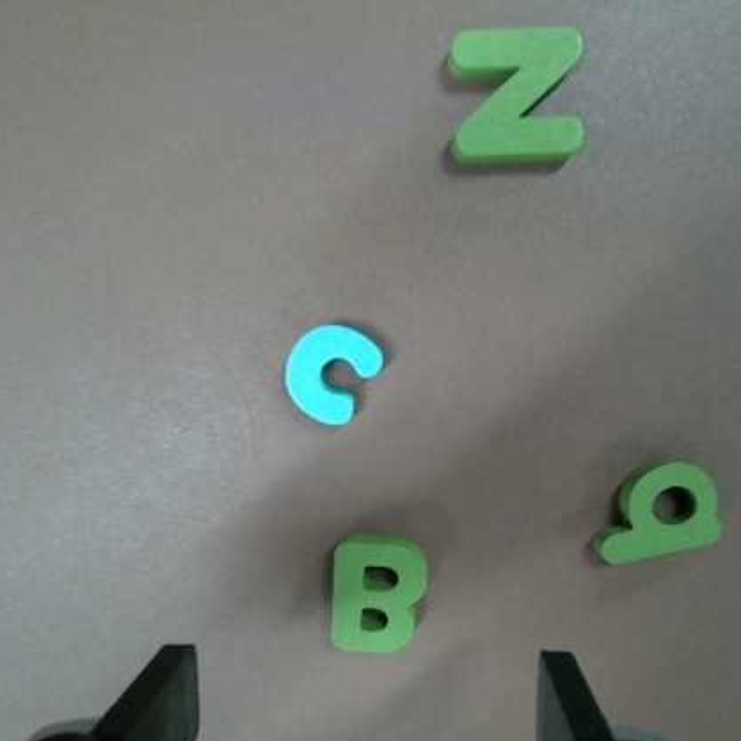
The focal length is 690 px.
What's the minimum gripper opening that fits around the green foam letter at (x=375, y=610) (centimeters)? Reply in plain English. The real width of the green foam letter at (x=375, y=610) is roughly 2.4 centimeters.
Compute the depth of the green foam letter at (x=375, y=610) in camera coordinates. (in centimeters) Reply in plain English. The green foam letter at (x=375, y=610) appears at a camera distance of 19.4 centimeters.
